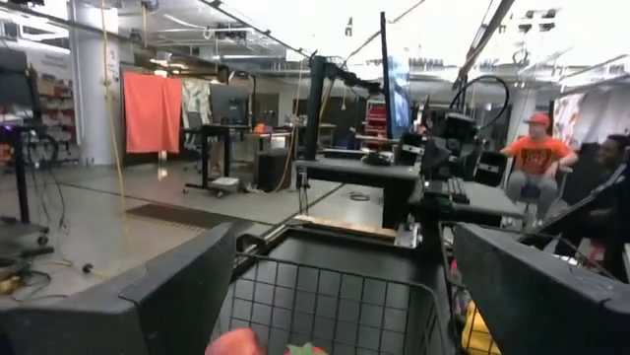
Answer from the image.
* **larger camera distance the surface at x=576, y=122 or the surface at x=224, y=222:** surface at x=576, y=122
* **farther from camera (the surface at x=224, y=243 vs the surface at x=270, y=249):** surface at x=270, y=249
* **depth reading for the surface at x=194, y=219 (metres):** 3.43
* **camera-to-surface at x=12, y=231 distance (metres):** 2.59
